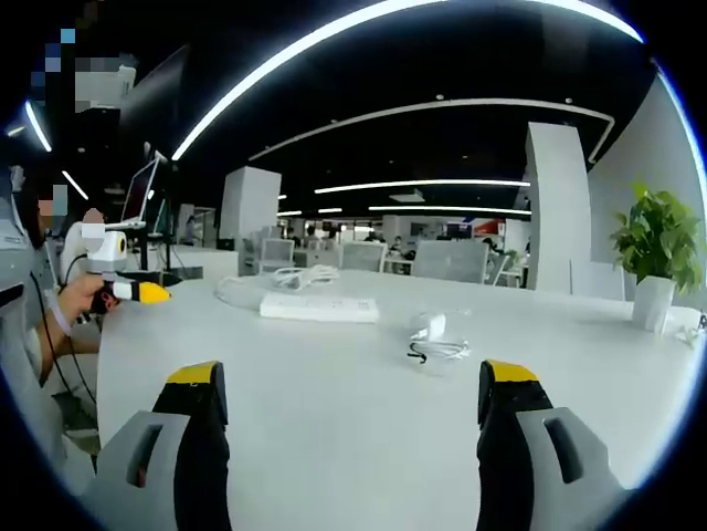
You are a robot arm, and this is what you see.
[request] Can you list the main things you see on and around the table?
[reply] Power strip, bagged cable, potted plant, gripper jaws, office chairs
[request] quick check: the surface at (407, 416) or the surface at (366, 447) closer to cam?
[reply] The surface at (366, 447).
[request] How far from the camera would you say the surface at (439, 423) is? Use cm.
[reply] Roughly 14.4 cm.
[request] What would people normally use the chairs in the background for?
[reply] They are used for sitting on, usually while working at a desk.
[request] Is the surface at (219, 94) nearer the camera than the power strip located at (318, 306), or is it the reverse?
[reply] The power strip located at (318, 306).
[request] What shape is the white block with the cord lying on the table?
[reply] It is a long, flat rectangular bar.
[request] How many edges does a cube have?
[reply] Twelve edges
